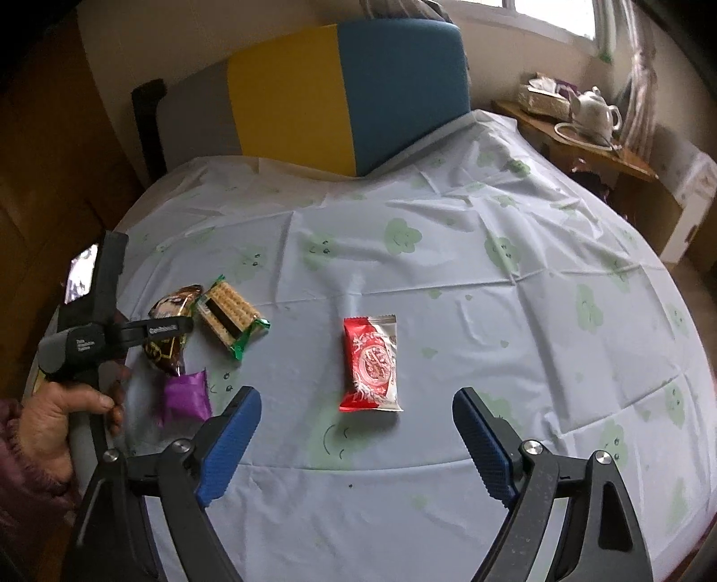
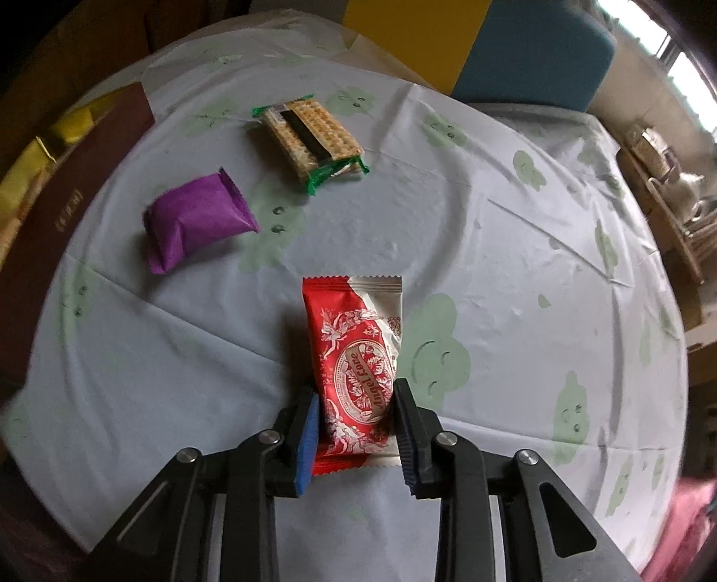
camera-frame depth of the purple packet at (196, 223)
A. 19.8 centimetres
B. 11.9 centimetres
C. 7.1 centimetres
B
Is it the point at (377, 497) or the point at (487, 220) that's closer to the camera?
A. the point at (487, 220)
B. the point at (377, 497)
B
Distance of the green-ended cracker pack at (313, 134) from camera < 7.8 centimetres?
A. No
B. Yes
A
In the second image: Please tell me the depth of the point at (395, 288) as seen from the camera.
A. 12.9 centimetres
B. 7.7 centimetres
A
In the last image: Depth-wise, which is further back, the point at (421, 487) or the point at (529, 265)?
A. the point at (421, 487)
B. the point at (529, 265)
B
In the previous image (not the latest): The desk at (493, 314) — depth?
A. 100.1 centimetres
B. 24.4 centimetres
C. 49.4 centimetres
B
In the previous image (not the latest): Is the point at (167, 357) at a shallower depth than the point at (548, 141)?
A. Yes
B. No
A
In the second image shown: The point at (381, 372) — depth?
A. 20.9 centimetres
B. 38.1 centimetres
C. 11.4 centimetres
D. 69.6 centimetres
C
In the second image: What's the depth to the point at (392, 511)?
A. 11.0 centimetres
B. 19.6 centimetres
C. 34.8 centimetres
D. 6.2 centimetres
A
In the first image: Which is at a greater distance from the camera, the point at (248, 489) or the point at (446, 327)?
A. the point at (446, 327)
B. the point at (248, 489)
A
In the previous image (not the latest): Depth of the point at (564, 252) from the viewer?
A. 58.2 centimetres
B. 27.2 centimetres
B
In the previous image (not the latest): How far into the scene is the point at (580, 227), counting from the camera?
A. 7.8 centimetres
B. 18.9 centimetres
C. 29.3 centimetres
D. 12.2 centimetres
C
